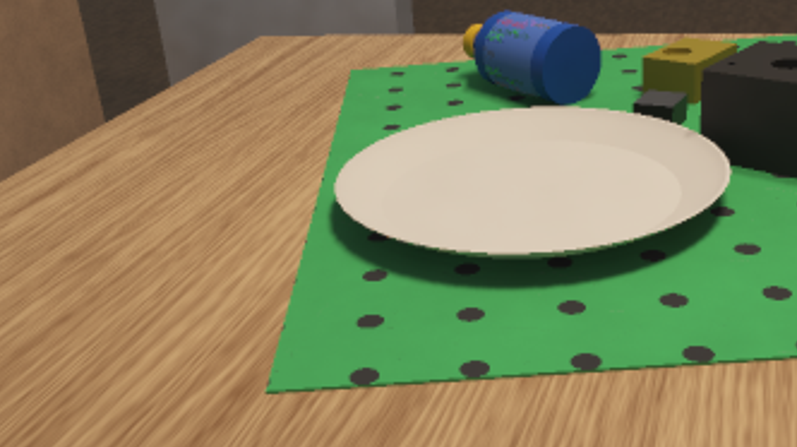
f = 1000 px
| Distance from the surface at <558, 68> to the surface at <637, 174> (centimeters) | 16.8 |
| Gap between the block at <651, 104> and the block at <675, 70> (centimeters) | 3.5 |
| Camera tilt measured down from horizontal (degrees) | 24 |
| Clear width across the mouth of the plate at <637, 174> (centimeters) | 24.0 |
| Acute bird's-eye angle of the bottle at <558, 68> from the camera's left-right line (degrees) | 57 |
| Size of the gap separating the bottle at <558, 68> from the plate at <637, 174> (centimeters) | 4.8 |
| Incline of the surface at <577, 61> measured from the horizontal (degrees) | 90 |
